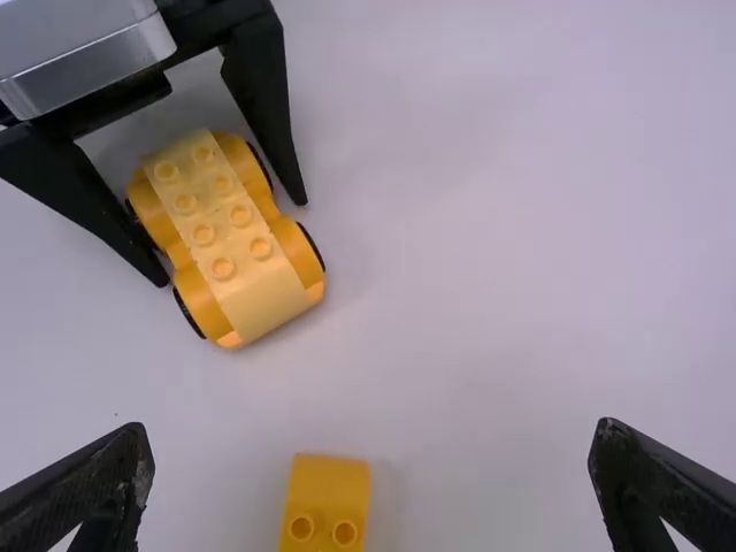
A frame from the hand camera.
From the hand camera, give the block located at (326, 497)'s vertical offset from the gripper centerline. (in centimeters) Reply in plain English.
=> It's 7cm down.
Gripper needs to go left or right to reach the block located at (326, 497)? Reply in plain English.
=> The block located at (326, 497)? left.
